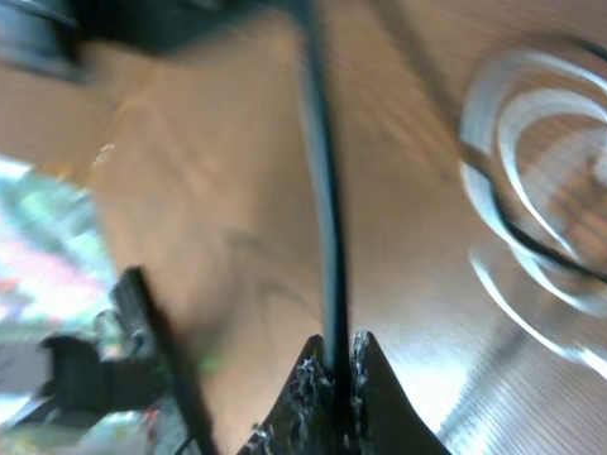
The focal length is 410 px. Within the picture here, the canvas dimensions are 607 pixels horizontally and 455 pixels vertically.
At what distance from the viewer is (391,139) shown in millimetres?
413

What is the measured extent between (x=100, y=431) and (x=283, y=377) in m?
0.216

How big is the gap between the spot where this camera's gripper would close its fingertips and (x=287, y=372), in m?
0.354

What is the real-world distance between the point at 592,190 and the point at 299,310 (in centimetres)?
29.0

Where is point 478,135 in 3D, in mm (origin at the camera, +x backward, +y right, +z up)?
(-351, 155, 81)

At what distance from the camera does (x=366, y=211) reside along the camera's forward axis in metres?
0.411

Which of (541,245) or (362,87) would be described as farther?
(362,87)

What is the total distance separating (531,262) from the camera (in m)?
0.298

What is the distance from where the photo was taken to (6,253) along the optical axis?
96.0 centimetres

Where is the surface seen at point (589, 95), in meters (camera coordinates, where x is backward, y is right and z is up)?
(-0.298, 0.221, 0.102)

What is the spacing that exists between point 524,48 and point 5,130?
88.4cm

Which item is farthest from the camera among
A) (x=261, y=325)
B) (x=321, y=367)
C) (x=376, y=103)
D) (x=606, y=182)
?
(x=261, y=325)

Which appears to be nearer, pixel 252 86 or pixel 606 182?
pixel 606 182

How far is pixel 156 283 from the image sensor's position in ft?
2.090

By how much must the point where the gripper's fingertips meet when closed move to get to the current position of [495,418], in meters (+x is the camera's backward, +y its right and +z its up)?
(-0.195, 0.133, -0.106)

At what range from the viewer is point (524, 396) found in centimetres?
28.1

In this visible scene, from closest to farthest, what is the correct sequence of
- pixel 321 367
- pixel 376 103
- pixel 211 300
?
pixel 321 367 < pixel 376 103 < pixel 211 300

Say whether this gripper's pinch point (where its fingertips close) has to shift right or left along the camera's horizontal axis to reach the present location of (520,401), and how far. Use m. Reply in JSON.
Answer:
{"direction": "right", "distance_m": 0.148}

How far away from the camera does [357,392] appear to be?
6.7 centimetres

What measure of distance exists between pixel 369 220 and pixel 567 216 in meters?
0.175

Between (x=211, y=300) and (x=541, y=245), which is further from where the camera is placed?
(x=211, y=300)

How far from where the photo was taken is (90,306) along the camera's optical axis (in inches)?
45.73

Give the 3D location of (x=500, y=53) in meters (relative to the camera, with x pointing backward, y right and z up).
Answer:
(-0.356, 0.178, 0.158)

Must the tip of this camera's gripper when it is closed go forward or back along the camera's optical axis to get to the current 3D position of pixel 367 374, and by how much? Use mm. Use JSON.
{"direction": "back", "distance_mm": 22}

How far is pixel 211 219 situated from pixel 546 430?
0.456 metres

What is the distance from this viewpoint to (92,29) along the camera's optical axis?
0.403 ft

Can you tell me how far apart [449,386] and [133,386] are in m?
0.366
